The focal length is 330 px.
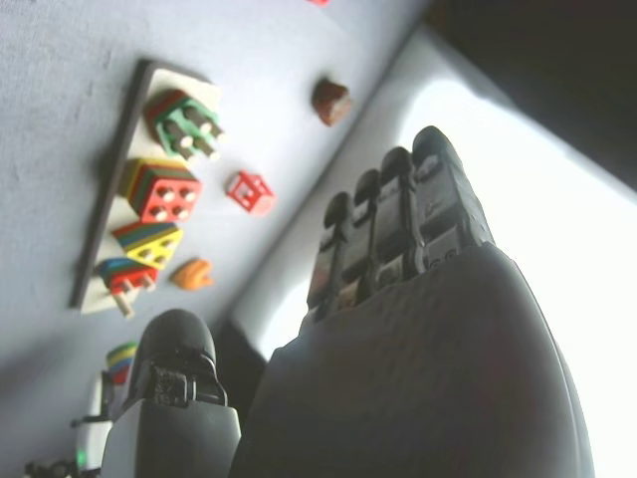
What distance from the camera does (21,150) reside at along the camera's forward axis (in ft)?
0.622

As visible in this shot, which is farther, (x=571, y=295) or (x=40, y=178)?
(x=571, y=295)

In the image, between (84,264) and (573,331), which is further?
(573,331)

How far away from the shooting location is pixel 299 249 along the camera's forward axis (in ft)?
1.959

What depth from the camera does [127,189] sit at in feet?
0.780

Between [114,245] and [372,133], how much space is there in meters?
0.397

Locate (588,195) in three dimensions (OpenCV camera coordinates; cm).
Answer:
(33.2, -7.9, 43.6)

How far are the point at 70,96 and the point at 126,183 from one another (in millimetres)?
63

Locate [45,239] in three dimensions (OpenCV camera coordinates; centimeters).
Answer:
(-21.7, -1.1, 23.7)

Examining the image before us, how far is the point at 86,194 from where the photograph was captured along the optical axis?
0.767 feet

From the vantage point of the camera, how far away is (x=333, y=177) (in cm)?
56.5

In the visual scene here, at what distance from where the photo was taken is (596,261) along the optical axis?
43.8 cm

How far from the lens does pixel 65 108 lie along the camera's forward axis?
19.2 centimetres

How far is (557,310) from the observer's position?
461 mm

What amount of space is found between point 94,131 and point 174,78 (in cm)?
6.2

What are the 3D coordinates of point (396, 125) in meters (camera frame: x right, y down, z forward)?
(0.088, -0.202, 0.515)

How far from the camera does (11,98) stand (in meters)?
0.171

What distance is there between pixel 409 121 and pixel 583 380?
45.0cm

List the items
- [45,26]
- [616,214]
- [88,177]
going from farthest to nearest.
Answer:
[616,214] > [88,177] > [45,26]

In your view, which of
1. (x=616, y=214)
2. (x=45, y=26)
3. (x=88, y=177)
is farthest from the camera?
(x=616, y=214)

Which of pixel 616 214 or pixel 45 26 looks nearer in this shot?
pixel 45 26

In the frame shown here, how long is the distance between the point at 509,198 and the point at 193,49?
43.6 centimetres

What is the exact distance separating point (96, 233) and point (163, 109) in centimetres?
11.8
